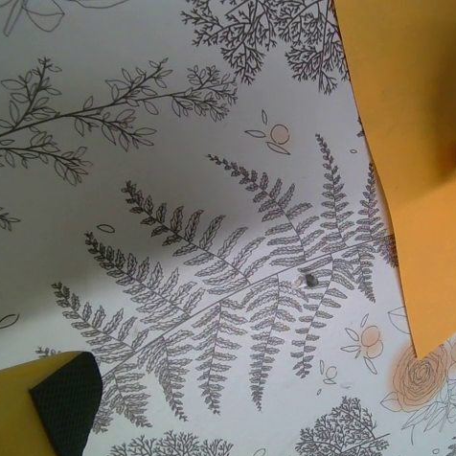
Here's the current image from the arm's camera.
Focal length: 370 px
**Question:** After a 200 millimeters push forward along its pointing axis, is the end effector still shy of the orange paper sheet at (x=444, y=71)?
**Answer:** no

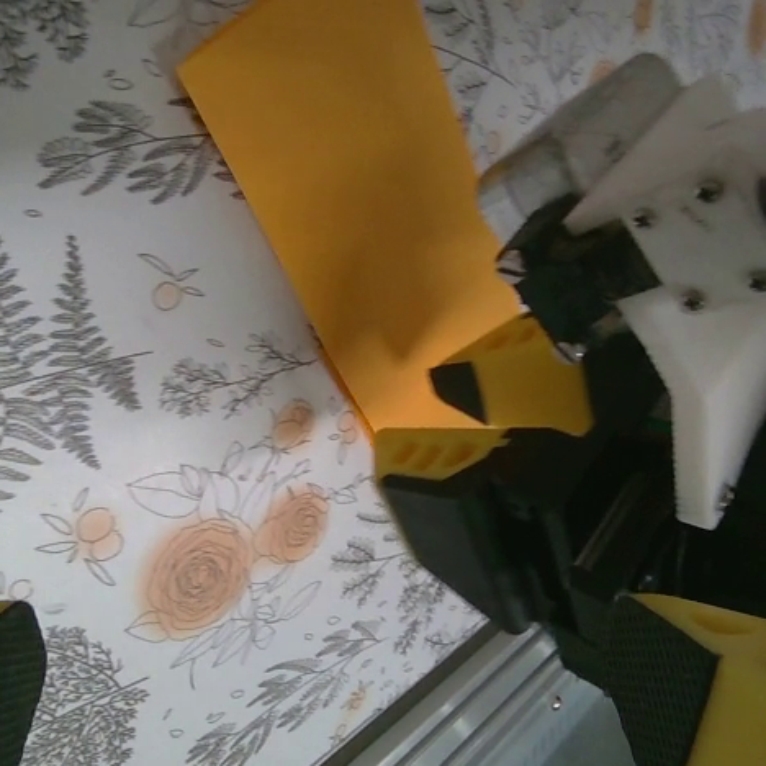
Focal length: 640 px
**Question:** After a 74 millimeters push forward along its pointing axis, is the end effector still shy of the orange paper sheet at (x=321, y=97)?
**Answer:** yes

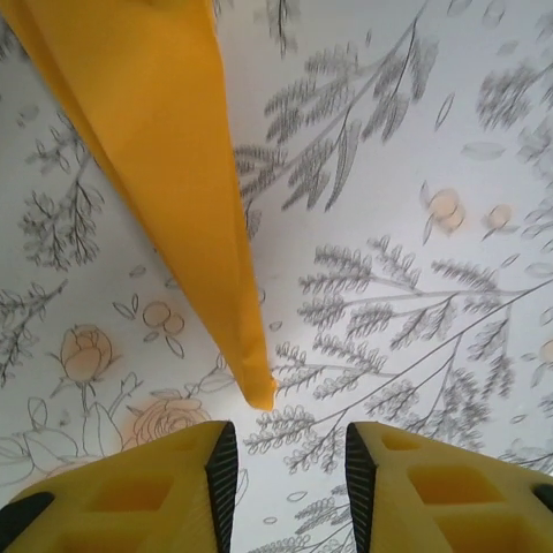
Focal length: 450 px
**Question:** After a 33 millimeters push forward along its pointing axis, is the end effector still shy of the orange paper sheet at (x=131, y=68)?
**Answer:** yes

